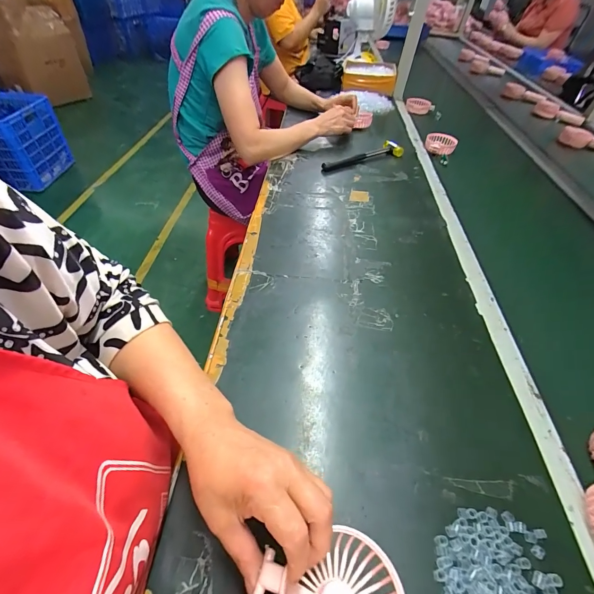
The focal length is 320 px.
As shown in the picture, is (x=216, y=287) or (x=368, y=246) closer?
(x=368, y=246)

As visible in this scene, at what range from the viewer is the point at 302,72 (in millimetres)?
1170

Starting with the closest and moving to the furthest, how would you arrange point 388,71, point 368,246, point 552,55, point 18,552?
1. point 18,552
2. point 368,246
3. point 388,71
4. point 552,55

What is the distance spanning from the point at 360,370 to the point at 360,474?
124 millimetres

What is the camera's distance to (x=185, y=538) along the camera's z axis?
11.86 inches

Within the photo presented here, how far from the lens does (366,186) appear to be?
730 millimetres

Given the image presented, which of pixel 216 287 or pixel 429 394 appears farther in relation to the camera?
pixel 216 287

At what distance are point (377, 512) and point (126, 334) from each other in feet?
1.013

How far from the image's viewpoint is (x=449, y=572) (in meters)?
0.282

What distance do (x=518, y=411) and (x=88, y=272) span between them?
500 millimetres

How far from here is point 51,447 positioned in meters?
0.203

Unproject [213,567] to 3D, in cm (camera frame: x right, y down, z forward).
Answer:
(-7.6, 24.6, 28.6)

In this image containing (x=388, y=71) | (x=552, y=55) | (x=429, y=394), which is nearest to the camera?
(x=429, y=394)

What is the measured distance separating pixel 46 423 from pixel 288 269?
1.293 ft

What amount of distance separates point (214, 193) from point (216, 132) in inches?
6.68

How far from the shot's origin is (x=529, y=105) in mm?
1278

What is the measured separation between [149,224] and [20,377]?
1.776m

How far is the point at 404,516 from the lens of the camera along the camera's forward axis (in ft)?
1.033

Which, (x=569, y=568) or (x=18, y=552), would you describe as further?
(x=569, y=568)

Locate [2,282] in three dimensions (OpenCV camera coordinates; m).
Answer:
(-0.188, -0.010, 0.202)

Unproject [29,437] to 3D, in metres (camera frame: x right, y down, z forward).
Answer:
(-0.163, 0.086, 0.192)

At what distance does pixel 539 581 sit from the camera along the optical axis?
277 mm

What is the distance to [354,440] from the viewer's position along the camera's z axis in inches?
14.20
